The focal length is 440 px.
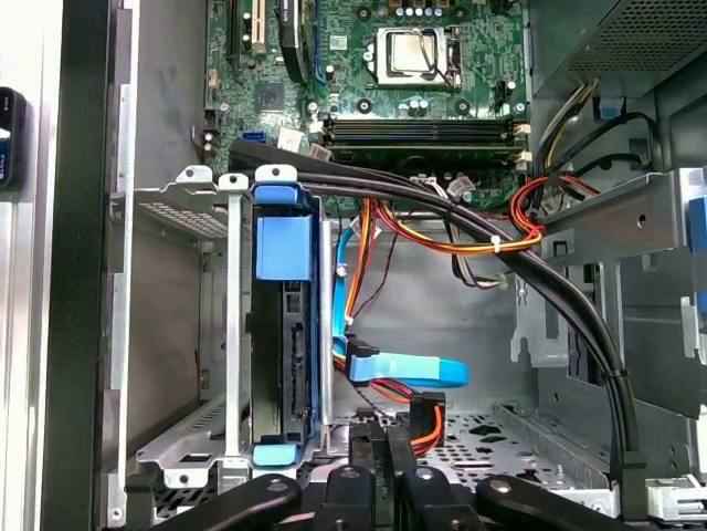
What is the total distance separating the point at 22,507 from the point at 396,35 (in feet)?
1.475

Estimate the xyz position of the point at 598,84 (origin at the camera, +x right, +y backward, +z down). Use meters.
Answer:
(0.182, -0.321, -0.138)

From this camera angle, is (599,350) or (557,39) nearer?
(599,350)

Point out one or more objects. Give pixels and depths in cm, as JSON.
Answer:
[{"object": "disk", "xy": [293, 354], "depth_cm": 18.1}, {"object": "motherboard", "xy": [365, 66], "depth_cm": 33.1}]

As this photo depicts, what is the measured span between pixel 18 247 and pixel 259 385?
0.280 metres

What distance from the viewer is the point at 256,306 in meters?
0.181

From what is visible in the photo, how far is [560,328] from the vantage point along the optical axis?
0.275m

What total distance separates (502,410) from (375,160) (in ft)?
0.644

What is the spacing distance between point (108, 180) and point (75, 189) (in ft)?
0.039

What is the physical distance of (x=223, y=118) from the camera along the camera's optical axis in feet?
1.070

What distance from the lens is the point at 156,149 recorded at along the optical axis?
0.246 metres

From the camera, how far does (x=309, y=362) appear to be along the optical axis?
0.608 feet

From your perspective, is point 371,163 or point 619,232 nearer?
point 619,232

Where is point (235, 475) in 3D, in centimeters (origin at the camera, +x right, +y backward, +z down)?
(-4.7, -17.2, 8.1)

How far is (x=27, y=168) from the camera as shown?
1.111 ft

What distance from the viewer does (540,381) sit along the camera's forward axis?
0.314 meters

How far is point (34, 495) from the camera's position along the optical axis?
324mm

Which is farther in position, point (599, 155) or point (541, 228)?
point (599, 155)
